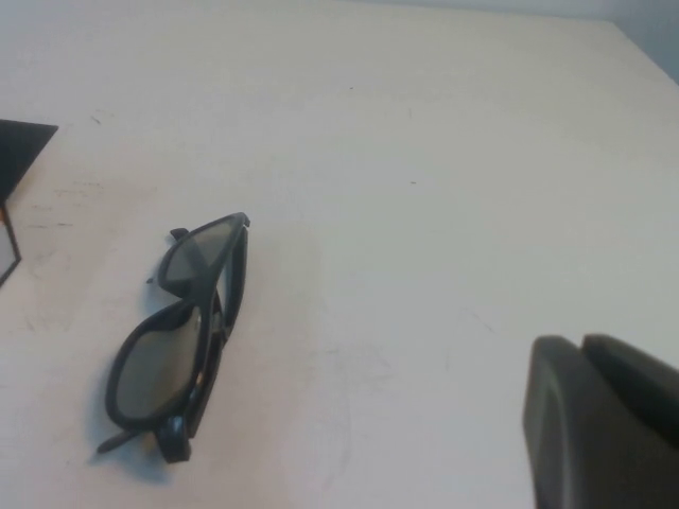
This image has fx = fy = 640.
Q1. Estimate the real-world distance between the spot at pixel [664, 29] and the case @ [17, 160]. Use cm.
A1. about 69.6 centimetres

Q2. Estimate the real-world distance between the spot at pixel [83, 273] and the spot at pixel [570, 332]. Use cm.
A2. about 24.7 centimetres

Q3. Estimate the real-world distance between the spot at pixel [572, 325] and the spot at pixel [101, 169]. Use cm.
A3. about 29.5 centimetres

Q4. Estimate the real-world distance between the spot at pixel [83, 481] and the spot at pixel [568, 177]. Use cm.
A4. about 35.3 centimetres

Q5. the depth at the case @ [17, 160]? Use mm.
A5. about 336 millimetres

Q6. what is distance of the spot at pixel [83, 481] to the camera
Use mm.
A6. about 238 millimetres

